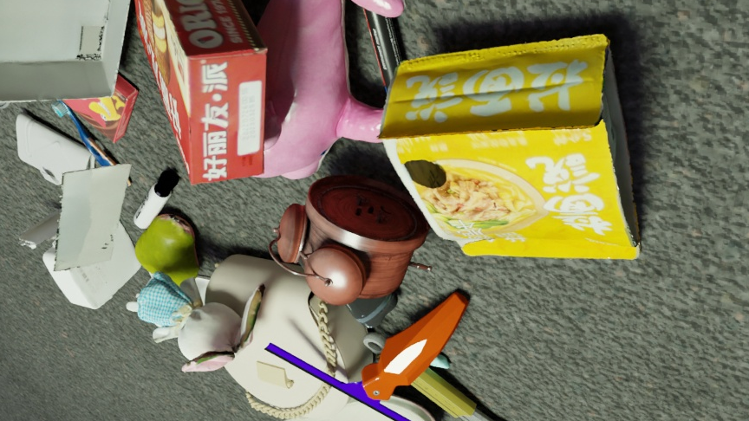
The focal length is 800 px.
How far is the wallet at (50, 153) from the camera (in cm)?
103.5
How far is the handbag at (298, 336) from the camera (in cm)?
99.2
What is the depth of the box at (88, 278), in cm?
110.8
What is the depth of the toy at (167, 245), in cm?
102.5
